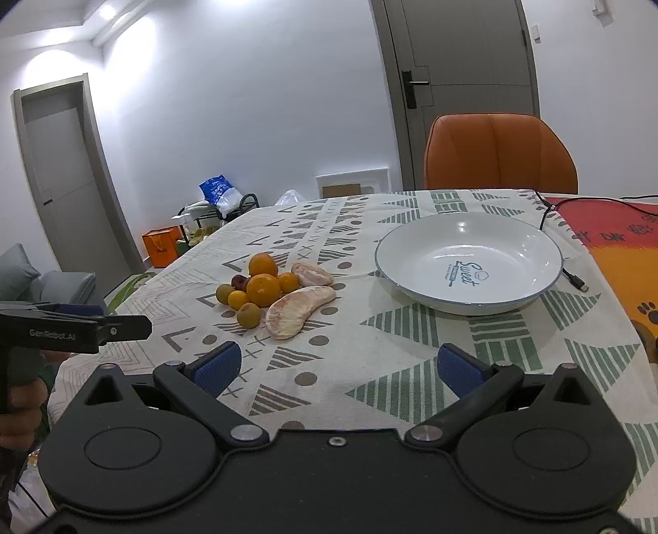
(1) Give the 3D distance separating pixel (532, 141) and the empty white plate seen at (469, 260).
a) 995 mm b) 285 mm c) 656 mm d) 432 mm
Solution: c)
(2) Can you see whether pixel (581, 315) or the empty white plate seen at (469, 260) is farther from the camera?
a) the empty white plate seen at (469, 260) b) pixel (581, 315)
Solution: a)
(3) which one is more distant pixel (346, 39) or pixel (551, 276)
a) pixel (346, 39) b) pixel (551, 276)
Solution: a)
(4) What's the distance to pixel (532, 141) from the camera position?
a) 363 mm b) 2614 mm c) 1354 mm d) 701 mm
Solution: d)
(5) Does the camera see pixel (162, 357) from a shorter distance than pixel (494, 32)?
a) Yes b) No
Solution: a)
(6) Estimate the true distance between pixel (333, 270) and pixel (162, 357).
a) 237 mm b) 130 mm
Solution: a)
